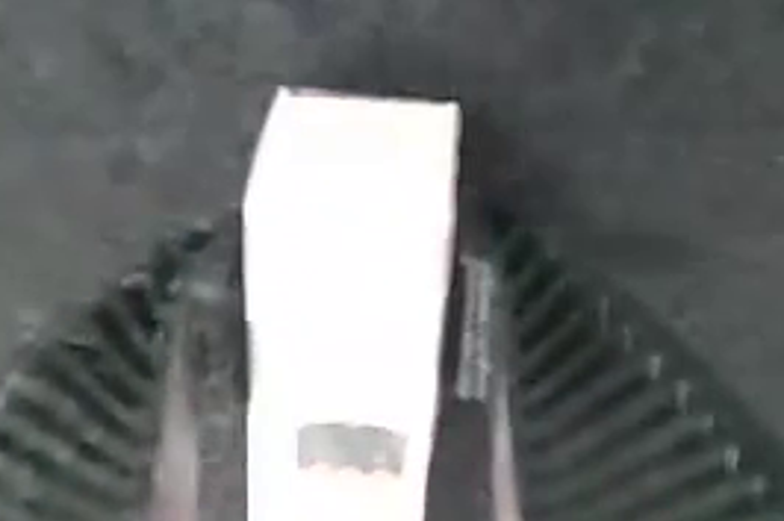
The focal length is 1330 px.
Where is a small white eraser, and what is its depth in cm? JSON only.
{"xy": [349, 219], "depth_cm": 11.2}
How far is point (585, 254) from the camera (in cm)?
12.9
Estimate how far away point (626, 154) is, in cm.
12.2
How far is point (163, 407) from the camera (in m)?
0.102
